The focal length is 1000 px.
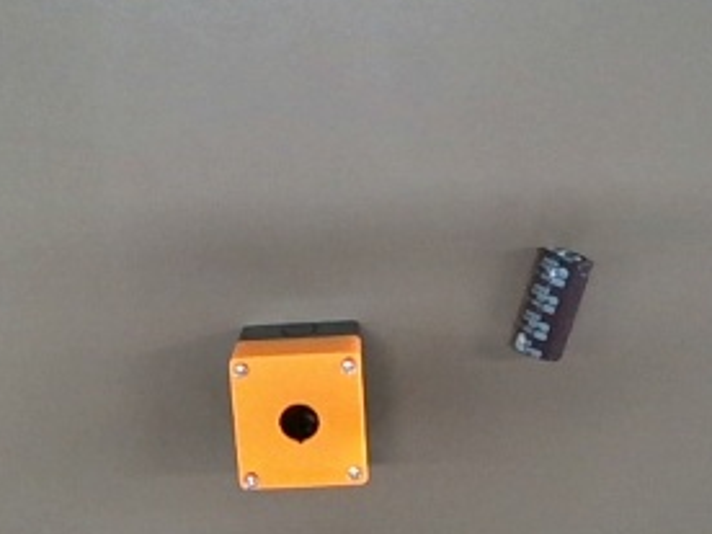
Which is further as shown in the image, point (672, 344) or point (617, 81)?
point (672, 344)

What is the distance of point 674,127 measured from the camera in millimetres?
575

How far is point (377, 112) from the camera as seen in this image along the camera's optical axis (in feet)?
1.874

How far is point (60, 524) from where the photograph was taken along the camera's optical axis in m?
0.631

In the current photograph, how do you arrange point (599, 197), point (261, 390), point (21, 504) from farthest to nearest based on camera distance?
point (21, 504) > point (599, 197) > point (261, 390)

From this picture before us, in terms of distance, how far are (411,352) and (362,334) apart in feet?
0.104

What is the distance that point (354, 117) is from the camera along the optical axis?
0.572 m

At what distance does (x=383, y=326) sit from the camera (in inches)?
23.71

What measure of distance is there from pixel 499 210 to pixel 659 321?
0.393 feet

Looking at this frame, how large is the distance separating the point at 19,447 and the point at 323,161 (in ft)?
0.860

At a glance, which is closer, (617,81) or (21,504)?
(617,81)

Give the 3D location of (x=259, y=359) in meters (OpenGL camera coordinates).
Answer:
(-0.053, -0.051, -0.543)

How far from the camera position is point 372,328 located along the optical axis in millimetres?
602

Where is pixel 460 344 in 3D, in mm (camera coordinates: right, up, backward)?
(63, -47, -605)

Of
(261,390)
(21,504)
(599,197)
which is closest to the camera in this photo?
(261,390)

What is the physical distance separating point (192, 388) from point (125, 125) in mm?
164

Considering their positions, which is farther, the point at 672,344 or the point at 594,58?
the point at 672,344

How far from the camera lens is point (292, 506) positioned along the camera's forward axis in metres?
0.630

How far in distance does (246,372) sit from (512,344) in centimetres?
16.6

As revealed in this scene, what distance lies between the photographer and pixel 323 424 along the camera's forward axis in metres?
0.550

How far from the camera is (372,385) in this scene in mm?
611

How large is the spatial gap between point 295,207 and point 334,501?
0.190m

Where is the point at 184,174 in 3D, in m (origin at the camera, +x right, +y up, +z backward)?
(-0.100, 0.054, -0.579)
